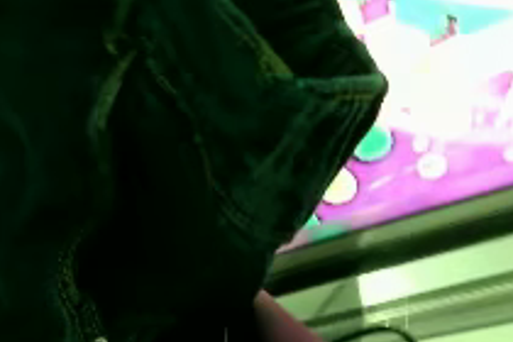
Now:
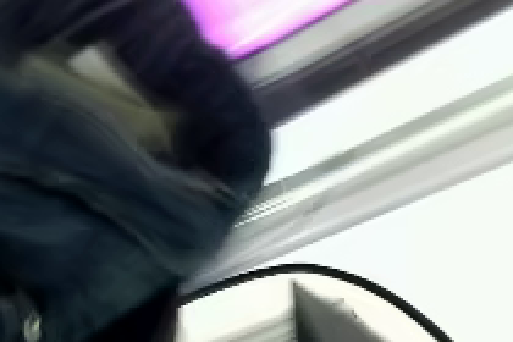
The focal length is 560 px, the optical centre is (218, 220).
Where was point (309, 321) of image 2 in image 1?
on the gripper
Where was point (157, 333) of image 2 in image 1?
on the gripper
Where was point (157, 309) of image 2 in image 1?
on the gripper
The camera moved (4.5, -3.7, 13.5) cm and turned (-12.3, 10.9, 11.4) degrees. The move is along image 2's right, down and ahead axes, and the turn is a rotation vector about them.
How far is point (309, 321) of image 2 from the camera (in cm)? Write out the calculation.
Match in image 1: it moves with the camera, so can't triangulate
Estimated depth ~ 14.2 cm
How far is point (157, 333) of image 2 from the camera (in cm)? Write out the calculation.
Match in image 1: it moves with the camera, so can't triangulate
Estimated depth ~ 13.3 cm
